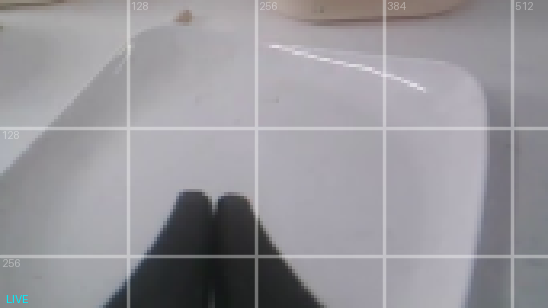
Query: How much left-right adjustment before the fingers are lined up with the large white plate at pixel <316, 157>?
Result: 0.060 m right
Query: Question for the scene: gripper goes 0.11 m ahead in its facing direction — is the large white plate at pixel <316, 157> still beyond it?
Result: yes
